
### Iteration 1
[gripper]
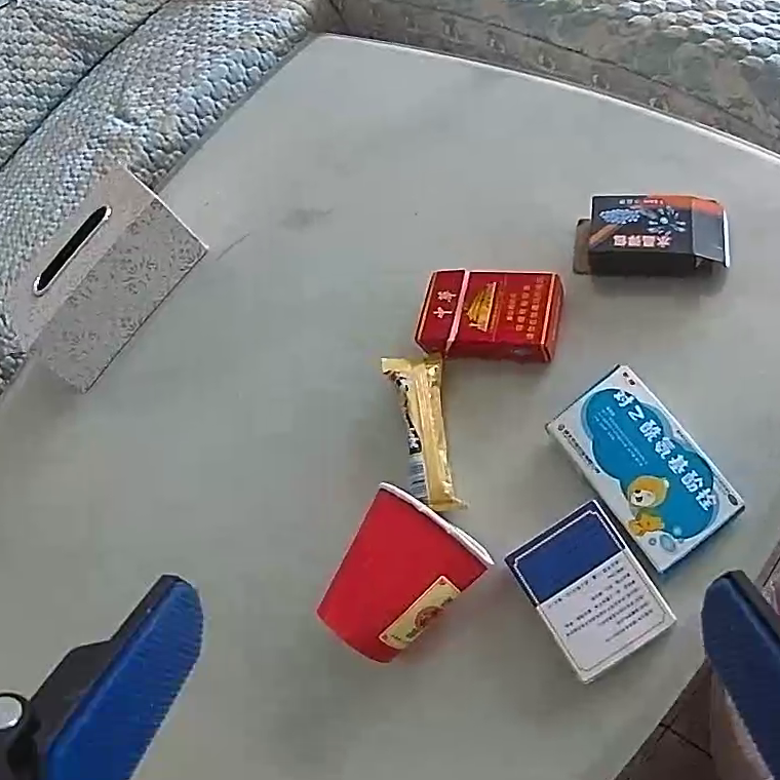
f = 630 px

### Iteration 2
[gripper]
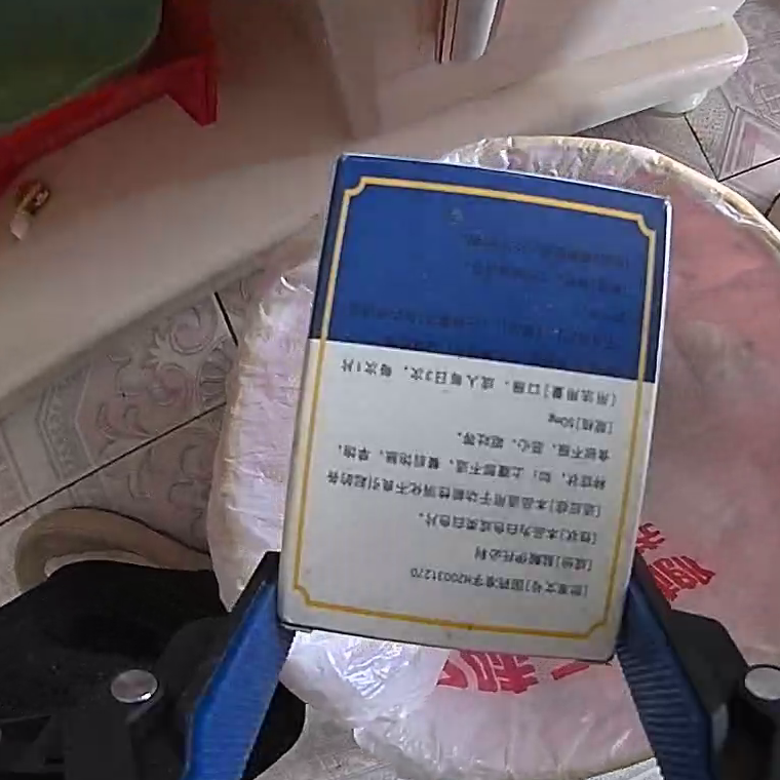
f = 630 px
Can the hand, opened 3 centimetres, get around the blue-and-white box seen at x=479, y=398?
no
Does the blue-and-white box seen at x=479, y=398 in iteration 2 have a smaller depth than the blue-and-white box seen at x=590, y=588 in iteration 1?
yes
